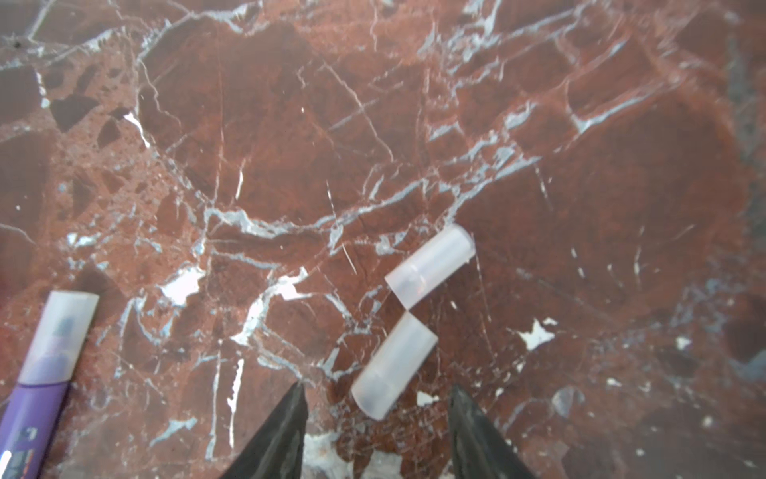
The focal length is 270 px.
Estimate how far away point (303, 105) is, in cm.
14.1
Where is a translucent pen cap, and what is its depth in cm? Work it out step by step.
Position in the image: (379, 386)
Opposite edges: (362, 410), (423, 324)
Size in pixels = √((423 − 362)² + (410 − 324)²) = 105 px
Actual size ≈ 4.0 cm
Depth = focal length × actual size ÷ size in pixels = 270 × 4.0 ÷ 105 = 10.3 cm
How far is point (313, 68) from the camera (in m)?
0.14
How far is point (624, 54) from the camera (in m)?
0.13
